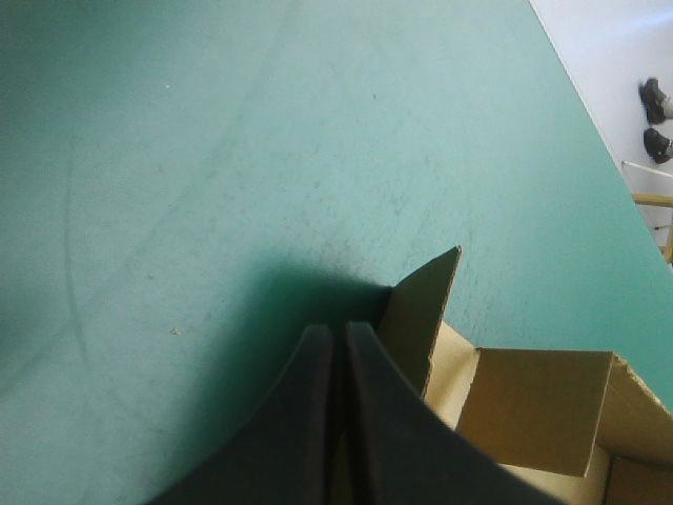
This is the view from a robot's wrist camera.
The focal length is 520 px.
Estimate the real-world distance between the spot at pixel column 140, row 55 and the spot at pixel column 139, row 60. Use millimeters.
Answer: 3
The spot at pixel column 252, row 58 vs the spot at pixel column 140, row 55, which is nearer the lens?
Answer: spot at pixel column 140, row 55
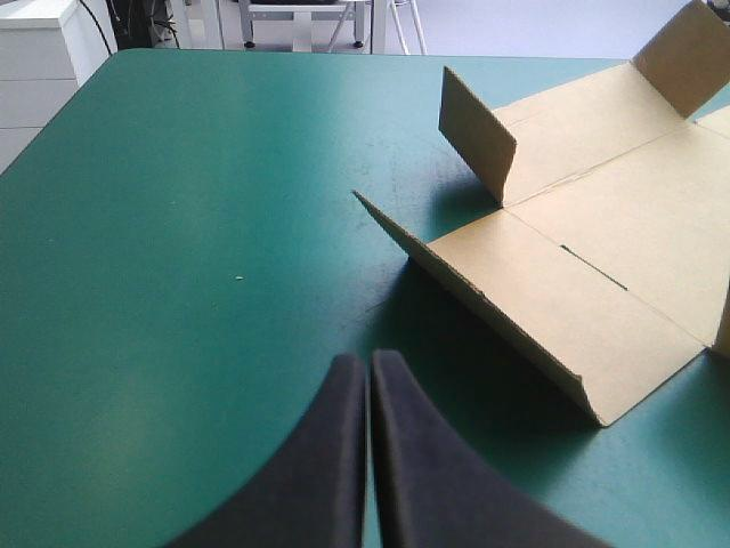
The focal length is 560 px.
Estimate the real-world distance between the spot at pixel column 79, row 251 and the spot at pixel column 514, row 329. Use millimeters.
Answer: 313
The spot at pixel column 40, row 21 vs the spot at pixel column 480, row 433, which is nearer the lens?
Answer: spot at pixel column 480, row 433
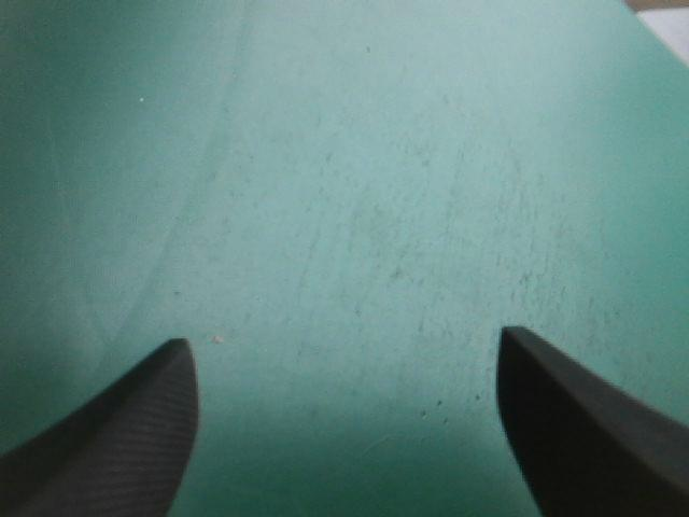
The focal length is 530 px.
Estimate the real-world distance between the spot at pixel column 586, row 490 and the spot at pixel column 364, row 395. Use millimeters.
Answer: 205
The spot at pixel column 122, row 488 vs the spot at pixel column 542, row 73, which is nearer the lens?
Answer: spot at pixel column 122, row 488
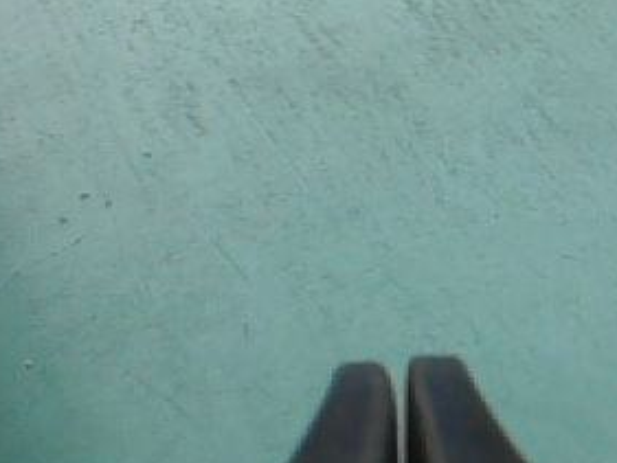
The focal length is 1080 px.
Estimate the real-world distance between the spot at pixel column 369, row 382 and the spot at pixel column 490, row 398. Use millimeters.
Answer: 223
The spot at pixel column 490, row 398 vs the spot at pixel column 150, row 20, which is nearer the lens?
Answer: spot at pixel column 490, row 398
